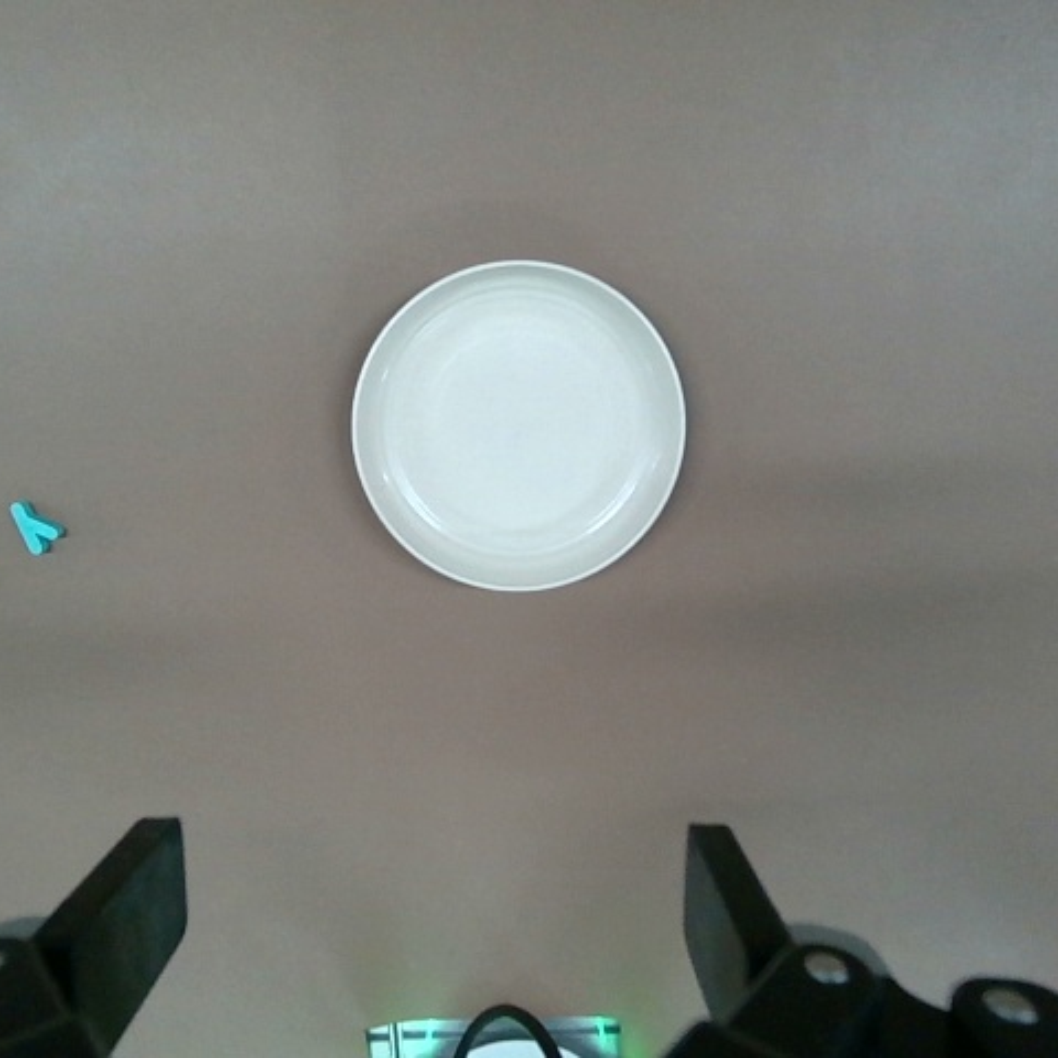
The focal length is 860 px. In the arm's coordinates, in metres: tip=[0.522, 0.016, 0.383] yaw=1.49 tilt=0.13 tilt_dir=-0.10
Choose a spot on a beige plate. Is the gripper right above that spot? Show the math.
Beige plate: pixel (519, 426)
Going straight down, the gripper lands at: (476, 476)
Error right in the image ≈ 0.027 m
Error up in the image ≈ 0.031 m
Image right, in the arm's axes = (cos(yaw), sin(yaw)) = (cos(1.49), sin(1.49)) = (0.081, 0.997)
Image up, in the arm's axes = (-sin(yaw), cos(yaw)) = (-0.997, 0.081)
Move = error right × image right + error up × image up = 0.027 × (0.081, 0.997) + 0.031 × (-0.997, 0.081) = (-0.029, 0.029) m
Target = tip + move = (0.522, 0.016) + (-0.029, 0.029) = (0.493, 0.045) m
Distance to move = √((-0.029)² + 0.029²) = 0.041 m
Lined up (within 0.02 m)? 0.041 ≥ 0.02, so no
